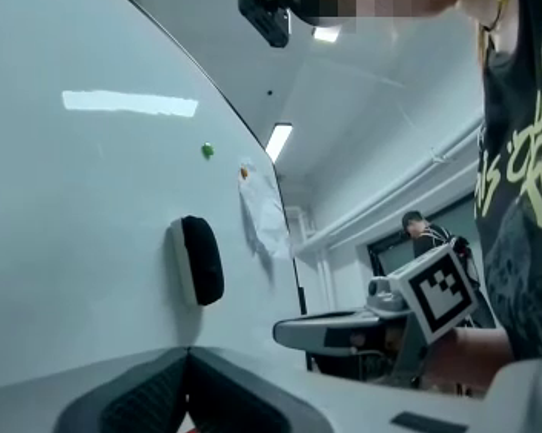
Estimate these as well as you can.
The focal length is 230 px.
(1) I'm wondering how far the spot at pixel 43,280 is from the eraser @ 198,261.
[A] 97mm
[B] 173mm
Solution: [B]
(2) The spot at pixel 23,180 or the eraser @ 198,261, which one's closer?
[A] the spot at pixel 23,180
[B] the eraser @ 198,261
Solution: [A]
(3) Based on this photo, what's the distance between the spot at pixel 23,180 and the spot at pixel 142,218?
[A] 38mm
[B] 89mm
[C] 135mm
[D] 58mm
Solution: [C]
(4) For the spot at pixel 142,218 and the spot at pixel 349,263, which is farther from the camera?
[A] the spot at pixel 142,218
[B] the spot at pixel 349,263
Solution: [B]
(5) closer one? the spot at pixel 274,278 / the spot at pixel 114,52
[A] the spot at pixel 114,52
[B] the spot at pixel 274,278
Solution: [A]
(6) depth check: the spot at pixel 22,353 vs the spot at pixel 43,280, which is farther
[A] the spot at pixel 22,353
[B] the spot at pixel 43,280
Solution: [B]
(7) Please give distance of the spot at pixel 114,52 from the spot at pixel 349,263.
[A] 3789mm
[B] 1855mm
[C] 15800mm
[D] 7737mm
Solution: [A]
